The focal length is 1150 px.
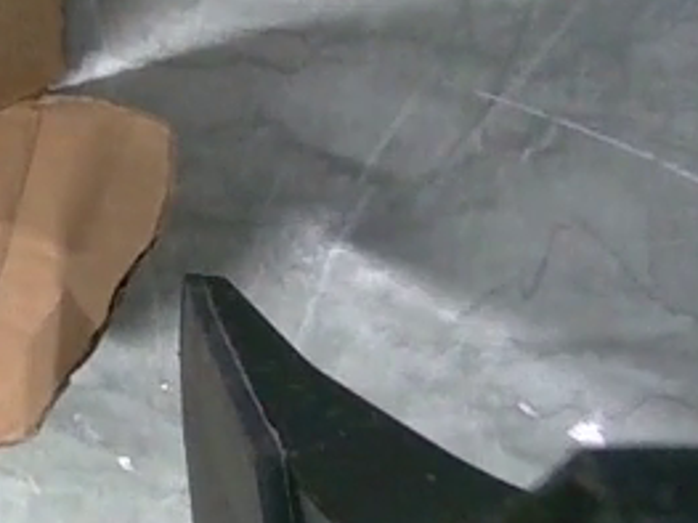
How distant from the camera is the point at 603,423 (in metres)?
0.16

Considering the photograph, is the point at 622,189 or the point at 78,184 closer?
the point at 622,189

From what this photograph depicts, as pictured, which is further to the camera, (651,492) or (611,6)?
(611,6)

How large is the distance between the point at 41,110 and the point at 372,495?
0.380 feet

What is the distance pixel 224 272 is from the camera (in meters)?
0.18

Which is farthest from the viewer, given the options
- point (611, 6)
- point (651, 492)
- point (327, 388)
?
point (611, 6)

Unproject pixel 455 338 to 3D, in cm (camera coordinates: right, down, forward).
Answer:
(1.3, 1.0, 16.5)

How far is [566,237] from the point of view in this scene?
0.15 meters

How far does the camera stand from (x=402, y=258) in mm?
164

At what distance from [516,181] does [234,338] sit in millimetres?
54

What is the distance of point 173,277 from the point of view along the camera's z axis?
18.1cm

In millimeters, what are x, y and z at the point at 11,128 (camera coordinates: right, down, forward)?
(-53, -21, 176)

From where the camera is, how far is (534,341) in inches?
6.31

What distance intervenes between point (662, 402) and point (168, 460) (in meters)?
0.08

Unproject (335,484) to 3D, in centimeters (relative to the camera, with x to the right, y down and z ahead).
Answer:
(-0.1, 1.5, 8.0)

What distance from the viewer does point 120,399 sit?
19.6 centimetres

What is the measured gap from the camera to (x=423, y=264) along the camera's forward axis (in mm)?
163

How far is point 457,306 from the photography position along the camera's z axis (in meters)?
0.16

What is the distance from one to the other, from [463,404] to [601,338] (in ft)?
0.07

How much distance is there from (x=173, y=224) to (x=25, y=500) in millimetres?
72

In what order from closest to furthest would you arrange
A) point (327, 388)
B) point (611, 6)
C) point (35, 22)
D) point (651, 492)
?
point (651, 492) < point (327, 388) < point (611, 6) < point (35, 22)
